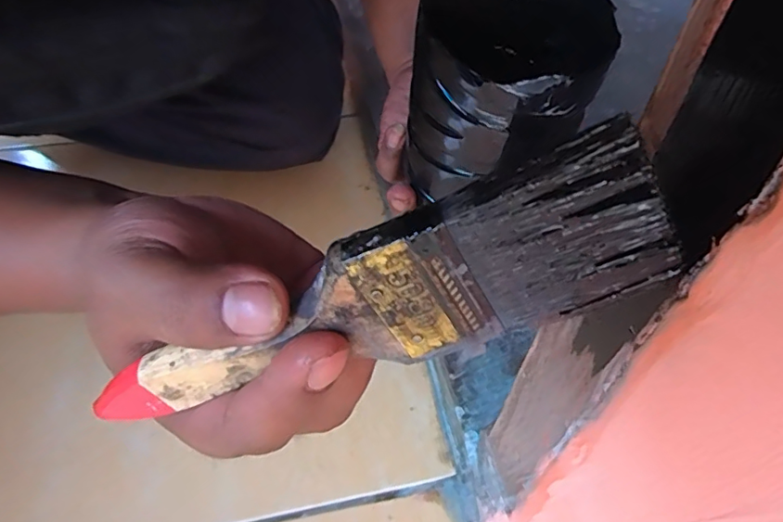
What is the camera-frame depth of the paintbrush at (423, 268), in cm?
13.8
